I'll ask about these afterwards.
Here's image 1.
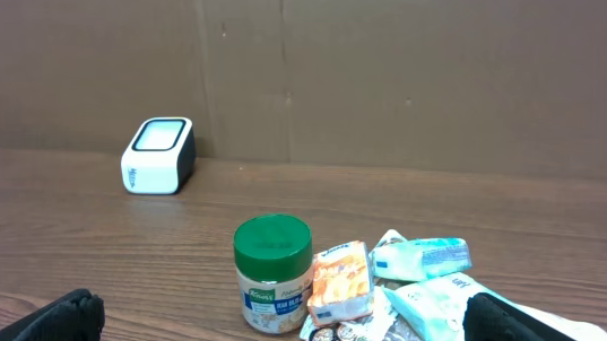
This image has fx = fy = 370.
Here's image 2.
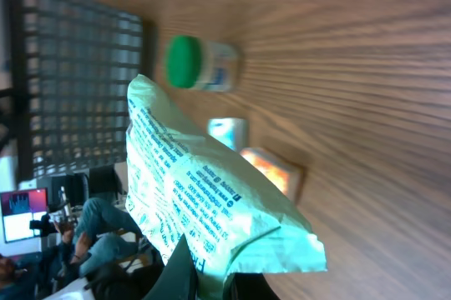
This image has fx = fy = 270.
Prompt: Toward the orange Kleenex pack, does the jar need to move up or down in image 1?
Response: Down.

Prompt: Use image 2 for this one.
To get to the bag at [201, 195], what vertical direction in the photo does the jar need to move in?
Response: Down.

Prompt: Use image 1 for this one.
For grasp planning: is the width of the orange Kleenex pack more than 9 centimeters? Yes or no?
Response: No.

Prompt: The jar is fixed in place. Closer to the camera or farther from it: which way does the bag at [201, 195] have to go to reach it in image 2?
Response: Farther.

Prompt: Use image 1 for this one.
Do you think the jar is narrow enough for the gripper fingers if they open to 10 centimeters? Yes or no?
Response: Yes.

